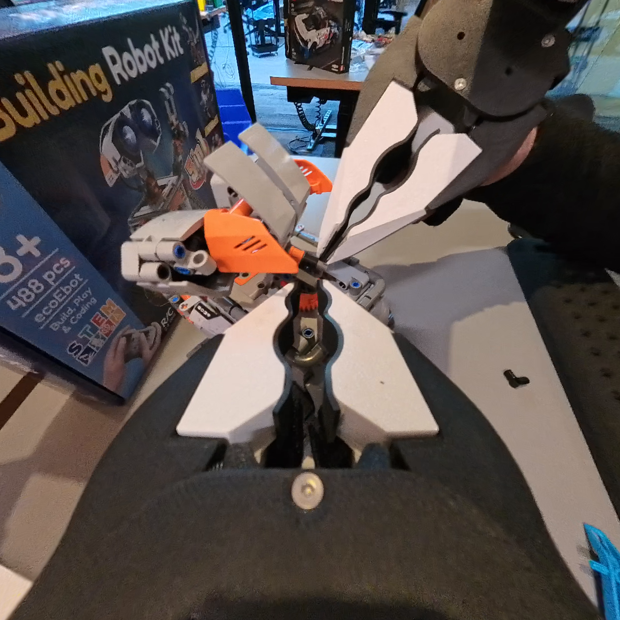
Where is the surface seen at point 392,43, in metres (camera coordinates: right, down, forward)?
(0.044, -0.143, 0.140)

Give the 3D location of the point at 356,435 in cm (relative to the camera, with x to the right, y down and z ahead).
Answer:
(1.2, 3.3, 6.9)

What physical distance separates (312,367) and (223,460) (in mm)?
96

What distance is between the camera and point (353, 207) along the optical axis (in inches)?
6.23

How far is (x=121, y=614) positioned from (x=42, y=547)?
0.248m

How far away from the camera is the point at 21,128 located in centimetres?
13.2

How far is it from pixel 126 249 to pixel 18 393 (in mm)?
268

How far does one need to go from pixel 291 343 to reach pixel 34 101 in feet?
0.605

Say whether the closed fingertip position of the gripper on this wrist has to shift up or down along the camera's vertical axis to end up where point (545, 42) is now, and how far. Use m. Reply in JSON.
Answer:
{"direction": "up", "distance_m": 0.115}

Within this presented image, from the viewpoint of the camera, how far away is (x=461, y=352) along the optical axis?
0.886 ft

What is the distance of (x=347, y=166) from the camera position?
0.490ft

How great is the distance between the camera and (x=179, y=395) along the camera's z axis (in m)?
0.072

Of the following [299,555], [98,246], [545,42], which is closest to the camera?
[299,555]

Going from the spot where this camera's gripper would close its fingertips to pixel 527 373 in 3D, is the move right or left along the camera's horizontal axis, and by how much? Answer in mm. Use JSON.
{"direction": "right", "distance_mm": 213}

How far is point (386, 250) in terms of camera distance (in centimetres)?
36.4

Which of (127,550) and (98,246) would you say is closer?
(127,550)

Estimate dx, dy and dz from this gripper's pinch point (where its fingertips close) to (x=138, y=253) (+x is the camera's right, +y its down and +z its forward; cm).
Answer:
(-6.8, -0.7, -4.9)

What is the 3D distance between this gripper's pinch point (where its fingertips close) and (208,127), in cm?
27.0

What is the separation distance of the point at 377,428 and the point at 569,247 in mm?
386

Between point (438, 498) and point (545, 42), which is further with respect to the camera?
point (545, 42)

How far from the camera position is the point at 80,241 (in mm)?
170

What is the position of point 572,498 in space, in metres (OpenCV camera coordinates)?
(0.198, 0.142, 0.197)

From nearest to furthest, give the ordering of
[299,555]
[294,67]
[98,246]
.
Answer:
[299,555] < [98,246] < [294,67]

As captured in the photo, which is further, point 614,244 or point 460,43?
point 614,244

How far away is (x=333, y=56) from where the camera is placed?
1.255 meters

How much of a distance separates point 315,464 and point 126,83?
323 millimetres

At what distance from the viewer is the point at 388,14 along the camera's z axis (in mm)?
2376
